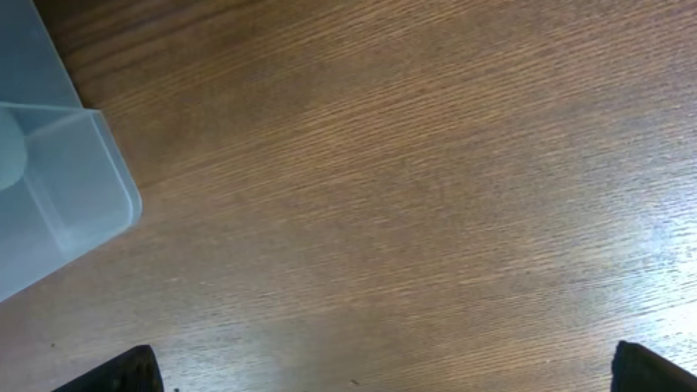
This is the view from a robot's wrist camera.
Operator: whats the distance to the container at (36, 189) from the gripper fingers
Report lengths in centimetres. Tell me briefly.
Robot: 30.4 centimetres.
